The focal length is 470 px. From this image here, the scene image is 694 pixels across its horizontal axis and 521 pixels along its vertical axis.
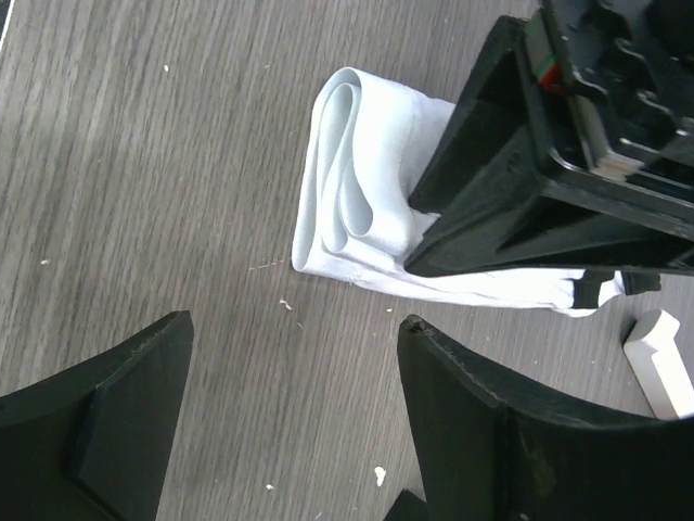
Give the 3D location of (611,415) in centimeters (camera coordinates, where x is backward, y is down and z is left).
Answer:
(-7.4, 2.3, -3.9)

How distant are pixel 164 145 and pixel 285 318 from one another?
3.24 inches

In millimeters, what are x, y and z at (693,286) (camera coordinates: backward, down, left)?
(-438, 23, -301)

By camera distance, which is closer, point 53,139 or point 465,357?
point 465,357

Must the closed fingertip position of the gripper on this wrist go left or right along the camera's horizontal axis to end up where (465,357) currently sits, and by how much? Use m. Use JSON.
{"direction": "right", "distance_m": 0.044}

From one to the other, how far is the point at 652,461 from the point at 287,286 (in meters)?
0.153

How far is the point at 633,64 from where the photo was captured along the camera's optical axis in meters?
0.120

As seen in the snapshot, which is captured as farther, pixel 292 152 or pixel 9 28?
pixel 292 152

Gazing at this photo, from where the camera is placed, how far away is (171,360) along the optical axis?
125 mm

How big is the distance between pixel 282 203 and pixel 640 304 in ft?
1.058

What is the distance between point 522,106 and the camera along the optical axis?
170 mm

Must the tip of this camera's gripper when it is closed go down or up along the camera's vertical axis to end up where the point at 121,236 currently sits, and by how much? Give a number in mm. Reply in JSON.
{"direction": "up", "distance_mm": 28}

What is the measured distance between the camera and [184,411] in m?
0.170

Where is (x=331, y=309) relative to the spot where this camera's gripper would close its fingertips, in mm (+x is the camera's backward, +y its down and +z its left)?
(-59, 2, -11)

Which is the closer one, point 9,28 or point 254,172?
point 9,28

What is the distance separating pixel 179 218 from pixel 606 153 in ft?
0.424

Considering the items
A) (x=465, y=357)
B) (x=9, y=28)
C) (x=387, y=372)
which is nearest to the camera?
(x=465, y=357)

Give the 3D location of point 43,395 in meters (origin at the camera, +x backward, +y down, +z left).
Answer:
(-0.076, 0.024, 0.053)

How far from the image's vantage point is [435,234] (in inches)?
6.58

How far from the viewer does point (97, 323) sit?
5.88 inches

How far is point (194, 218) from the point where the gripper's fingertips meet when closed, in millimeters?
55

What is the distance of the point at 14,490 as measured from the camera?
0.055m

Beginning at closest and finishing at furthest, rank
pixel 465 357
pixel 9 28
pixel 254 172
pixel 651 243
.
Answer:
pixel 465 357
pixel 9 28
pixel 651 243
pixel 254 172

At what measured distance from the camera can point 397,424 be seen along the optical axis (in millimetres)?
238

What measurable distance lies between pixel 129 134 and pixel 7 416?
112mm

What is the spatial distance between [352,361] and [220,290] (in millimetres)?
75

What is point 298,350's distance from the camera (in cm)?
19.9
